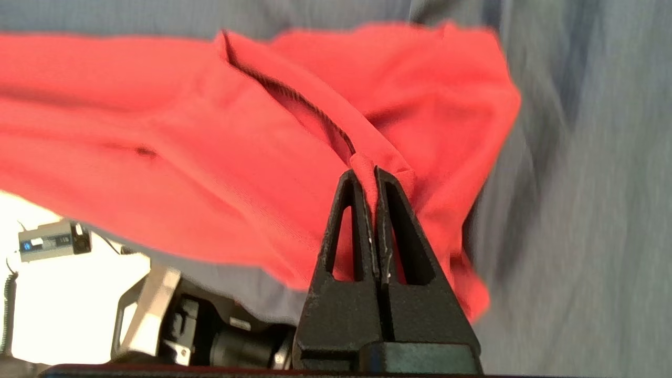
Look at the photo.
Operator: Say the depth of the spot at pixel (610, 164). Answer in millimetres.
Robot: 160 mm.
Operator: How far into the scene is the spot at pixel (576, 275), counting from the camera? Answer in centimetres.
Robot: 16.8 cm.
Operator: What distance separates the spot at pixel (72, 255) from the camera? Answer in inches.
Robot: 41.3 in.
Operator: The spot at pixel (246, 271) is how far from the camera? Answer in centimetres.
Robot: 25.4 cm.
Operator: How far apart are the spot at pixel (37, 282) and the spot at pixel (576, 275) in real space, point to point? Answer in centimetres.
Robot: 149.3 cm.
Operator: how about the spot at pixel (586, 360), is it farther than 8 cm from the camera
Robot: Yes.
